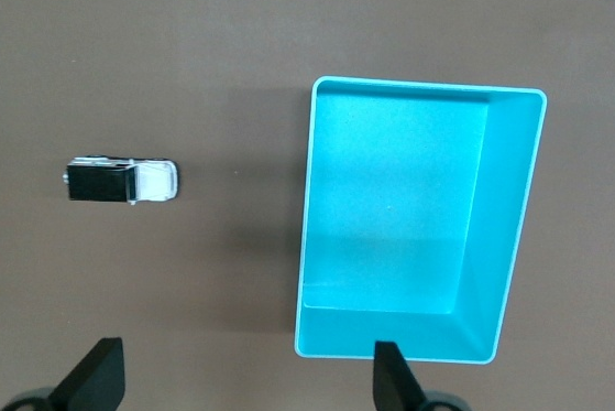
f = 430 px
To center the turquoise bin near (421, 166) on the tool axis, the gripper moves 7.7 inches to the right and 2.1 inches up.
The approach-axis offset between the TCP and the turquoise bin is 15.4 inches.
